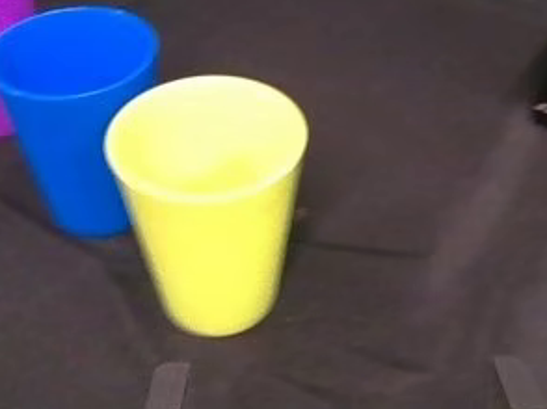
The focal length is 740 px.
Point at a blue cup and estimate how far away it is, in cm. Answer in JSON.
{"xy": [77, 110], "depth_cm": 25.8}
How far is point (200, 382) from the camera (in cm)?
26.3
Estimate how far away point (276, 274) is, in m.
0.272
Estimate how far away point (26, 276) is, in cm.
29.8
